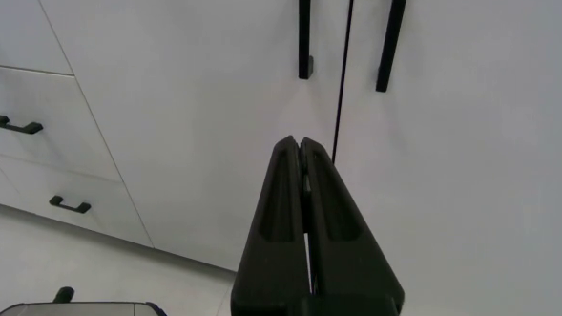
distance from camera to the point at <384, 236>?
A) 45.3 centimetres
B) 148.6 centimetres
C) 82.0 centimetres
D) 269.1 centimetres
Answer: A
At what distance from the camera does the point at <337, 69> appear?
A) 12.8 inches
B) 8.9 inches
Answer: A
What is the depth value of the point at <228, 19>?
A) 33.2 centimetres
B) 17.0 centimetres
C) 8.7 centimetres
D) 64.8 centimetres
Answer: A
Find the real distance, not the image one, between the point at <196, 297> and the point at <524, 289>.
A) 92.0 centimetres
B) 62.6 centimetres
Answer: B
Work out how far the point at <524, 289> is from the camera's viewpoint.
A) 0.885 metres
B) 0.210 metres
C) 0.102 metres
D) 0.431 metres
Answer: D
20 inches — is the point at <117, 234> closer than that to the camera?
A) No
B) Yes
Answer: A
